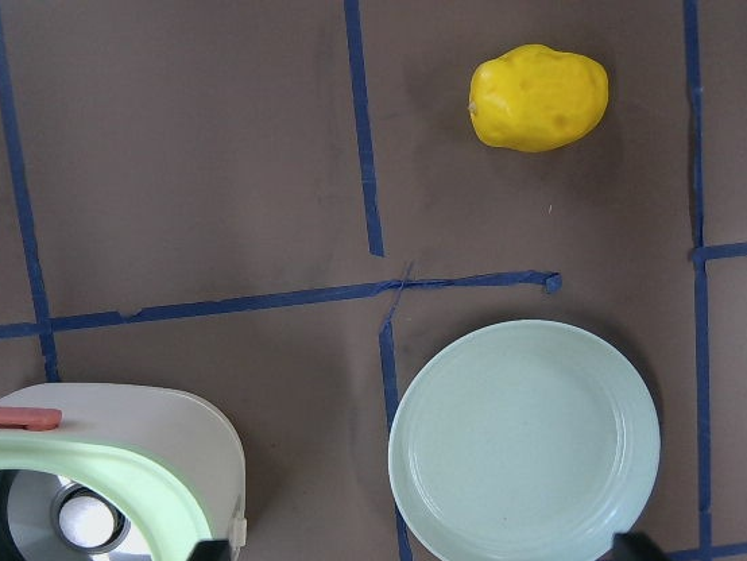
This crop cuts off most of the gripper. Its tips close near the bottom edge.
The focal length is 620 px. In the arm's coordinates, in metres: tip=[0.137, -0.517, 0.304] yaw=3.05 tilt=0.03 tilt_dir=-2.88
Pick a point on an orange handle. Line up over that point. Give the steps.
Orange handle: at (34, 418)
Going straight down, the gripper lands at: (376, 368)
Offset right in the picture: about -0.180 m
Offset up in the picture: about 0.000 m
Picture right, in the arm's axes = (cos(yaw), sin(yaw)) = (cos(3.05), sin(3.05)) = (-0.996, 0.091)
Picture up, in the arm's axes = (-sin(yaw), cos(yaw)) = (-0.091, -0.996)
Move = offset right * picture right + offset up * picture up = -0.180 * (-0.996, 0.091) + 0.000 * (-0.091, -0.996) = (0.179, -0.016) m
Target = tip + move = (0.137, -0.517) + (0.179, -0.016) = (0.316, -0.533) m
Length of the move = sqrt(0.179^2 + (-0.016)^2) = 0.180 m
Lined up before the move (within 0.02 m)? 0.180 >= 0.02, so no
